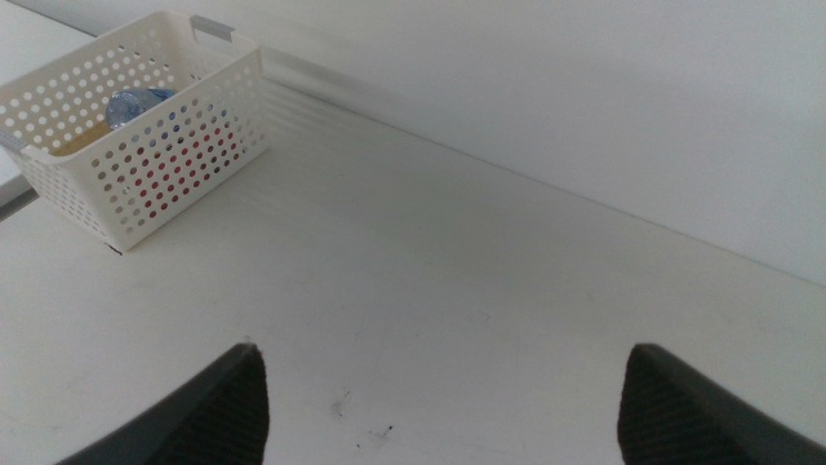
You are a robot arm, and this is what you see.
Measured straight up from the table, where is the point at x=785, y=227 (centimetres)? 5.4 cm
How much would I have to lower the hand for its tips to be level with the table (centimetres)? 37.5 cm
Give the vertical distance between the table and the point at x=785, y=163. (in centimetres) 12.5 cm
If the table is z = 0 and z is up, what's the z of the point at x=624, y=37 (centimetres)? 20.2 cm
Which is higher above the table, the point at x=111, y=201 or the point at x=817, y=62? the point at x=817, y=62
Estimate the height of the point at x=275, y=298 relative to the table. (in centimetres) 0.0 cm
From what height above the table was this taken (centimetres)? 48.3 cm
